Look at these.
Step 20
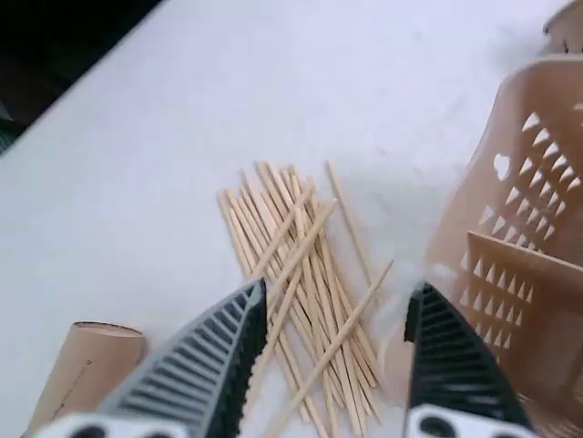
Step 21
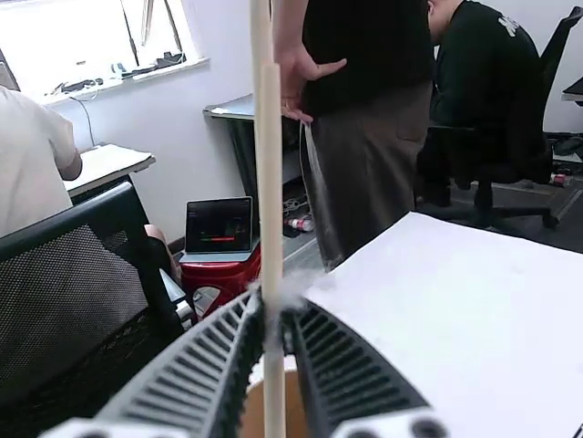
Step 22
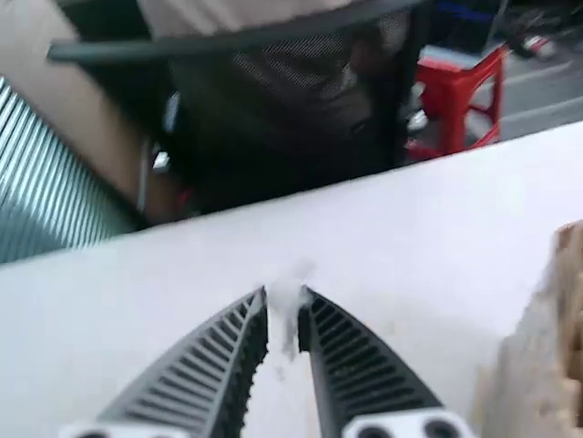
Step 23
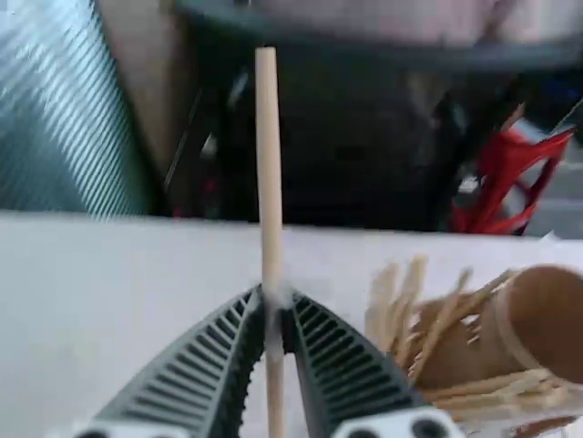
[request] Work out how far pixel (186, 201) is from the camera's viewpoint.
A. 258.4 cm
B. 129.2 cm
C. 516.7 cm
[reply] B
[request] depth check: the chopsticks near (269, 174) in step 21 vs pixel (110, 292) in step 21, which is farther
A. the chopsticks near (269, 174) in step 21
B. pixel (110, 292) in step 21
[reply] B
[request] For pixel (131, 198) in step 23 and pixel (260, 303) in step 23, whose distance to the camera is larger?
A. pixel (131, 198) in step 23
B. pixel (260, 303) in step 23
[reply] A
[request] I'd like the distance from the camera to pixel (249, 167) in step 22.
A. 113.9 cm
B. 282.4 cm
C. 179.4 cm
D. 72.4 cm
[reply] D
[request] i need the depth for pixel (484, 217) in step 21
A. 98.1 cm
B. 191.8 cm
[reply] B
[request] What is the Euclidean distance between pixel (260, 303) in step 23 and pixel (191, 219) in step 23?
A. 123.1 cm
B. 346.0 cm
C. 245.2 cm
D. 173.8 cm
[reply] A
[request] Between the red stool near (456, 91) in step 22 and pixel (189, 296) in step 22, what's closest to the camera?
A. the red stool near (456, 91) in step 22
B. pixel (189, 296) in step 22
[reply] B
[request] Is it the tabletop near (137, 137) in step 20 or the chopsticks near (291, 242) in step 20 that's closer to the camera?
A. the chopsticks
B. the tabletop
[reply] A
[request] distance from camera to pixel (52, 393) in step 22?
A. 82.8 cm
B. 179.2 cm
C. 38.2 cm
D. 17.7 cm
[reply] C
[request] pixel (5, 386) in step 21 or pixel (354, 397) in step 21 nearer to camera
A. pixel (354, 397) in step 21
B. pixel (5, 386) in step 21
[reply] A
